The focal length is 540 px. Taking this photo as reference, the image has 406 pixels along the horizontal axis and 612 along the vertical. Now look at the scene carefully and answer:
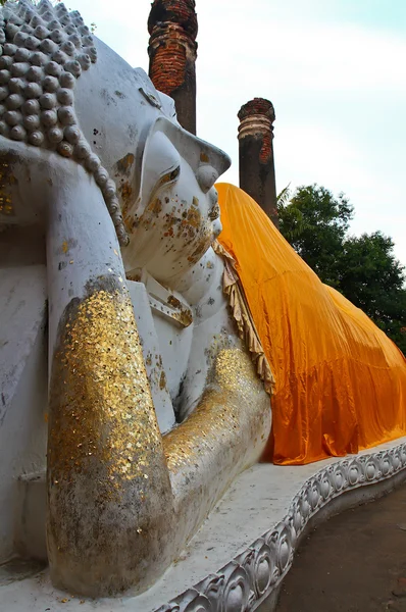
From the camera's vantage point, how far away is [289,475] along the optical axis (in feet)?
6.36

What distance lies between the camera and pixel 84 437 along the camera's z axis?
1001 millimetres

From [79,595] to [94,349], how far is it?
0.45m

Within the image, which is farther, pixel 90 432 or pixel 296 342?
pixel 296 342

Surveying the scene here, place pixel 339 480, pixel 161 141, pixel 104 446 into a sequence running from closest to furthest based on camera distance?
pixel 104 446
pixel 161 141
pixel 339 480

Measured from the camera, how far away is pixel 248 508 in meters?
1.54

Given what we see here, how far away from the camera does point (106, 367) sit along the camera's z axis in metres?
1.08

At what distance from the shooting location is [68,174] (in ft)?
4.17

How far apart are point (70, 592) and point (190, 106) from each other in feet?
19.0

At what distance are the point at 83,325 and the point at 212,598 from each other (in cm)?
59

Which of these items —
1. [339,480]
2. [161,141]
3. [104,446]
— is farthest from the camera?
[339,480]

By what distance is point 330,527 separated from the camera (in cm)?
203

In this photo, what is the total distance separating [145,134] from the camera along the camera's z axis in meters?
1.50

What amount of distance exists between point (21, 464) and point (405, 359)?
3.20 m

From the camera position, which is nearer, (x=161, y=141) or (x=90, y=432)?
(x=90, y=432)

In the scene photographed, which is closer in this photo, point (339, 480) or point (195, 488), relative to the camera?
point (195, 488)

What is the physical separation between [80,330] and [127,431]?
236 mm

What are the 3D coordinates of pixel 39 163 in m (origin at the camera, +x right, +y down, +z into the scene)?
(-0.38, -0.33, 1.24)

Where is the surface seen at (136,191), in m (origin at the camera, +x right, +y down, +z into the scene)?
(-0.19, -0.32, 1.49)

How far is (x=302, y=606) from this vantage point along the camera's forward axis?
1.37 m

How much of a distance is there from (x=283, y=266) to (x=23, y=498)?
5.39 ft

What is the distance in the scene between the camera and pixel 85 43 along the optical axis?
56.2 inches

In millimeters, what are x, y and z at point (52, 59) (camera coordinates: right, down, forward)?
(-370, -606, 1325)
